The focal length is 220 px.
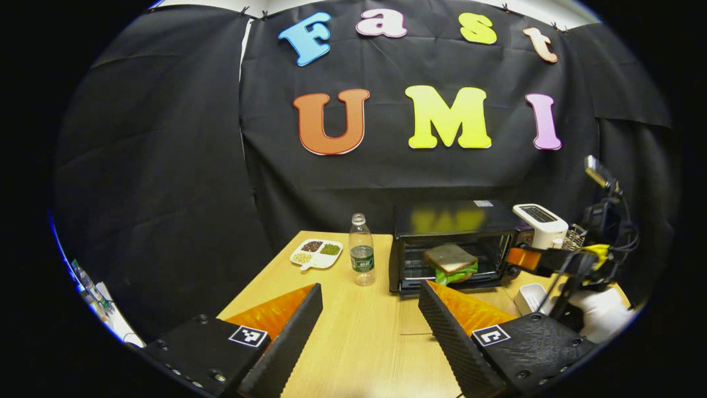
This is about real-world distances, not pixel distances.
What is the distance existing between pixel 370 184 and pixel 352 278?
415 millimetres

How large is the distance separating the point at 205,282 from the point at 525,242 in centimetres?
102.4

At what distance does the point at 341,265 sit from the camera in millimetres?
588

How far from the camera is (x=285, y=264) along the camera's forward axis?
592mm

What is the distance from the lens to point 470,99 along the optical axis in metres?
0.663

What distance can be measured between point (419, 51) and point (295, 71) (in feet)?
1.687

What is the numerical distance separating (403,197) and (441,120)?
372 millimetres

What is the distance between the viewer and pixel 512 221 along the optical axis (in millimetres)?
378

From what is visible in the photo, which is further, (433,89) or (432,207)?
(433,89)

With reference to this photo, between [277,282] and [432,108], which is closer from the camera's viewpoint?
[277,282]

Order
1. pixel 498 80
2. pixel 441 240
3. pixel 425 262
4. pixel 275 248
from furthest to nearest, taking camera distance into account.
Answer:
1. pixel 275 248
2. pixel 498 80
3. pixel 425 262
4. pixel 441 240

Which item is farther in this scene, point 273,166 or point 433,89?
point 273,166

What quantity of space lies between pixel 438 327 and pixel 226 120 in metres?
0.881

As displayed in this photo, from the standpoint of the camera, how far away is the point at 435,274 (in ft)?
1.454

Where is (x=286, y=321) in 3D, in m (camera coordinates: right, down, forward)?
(-0.037, 0.073, 0.091)

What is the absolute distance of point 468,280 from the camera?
16.16 inches

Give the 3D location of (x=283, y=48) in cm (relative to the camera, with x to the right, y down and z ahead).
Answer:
(-32.8, -72.7, 65.6)

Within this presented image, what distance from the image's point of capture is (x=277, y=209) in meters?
0.890

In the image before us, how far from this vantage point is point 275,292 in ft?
1.554

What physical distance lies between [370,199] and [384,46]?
2.360 ft

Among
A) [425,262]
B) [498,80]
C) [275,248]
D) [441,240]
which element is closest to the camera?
[441,240]

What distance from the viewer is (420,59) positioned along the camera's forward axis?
0.638 meters

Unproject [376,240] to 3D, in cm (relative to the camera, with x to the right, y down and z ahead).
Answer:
(7.9, 16.3, 72.1)
